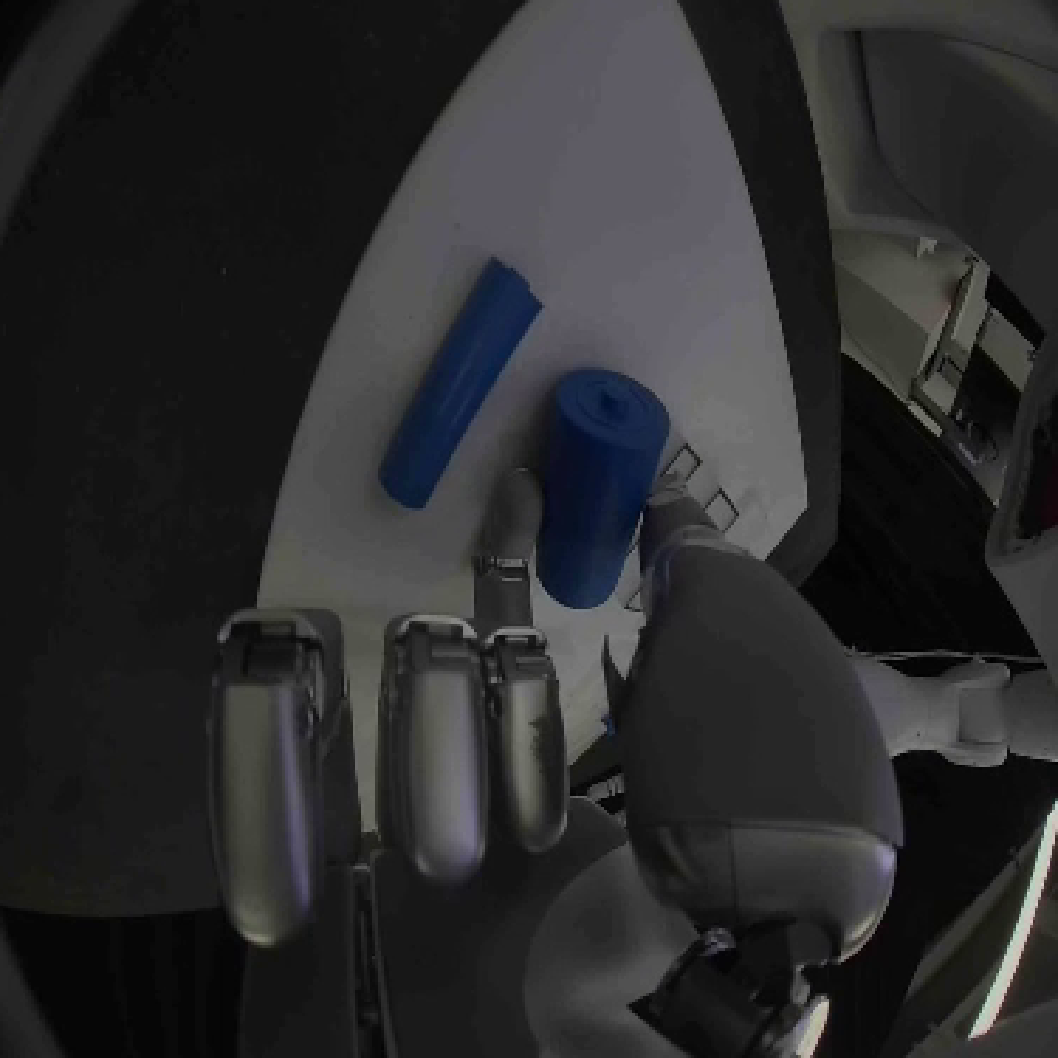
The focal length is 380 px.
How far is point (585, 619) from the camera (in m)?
0.21
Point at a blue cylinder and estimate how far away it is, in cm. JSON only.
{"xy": [593, 486], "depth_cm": 10.2}
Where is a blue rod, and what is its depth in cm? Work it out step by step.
Position in the image: (458, 382)
Edge pixels: (389, 498), (520, 274)
Apparent span = √((520 - 389)² + (498 - 274)²) = 259 px
True span ≈ 5.3 cm
Depth = focal length × true span / apparent span = 380 × 5.3 / 259 = 7.8 cm
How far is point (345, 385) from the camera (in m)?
0.08
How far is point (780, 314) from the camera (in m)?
0.14
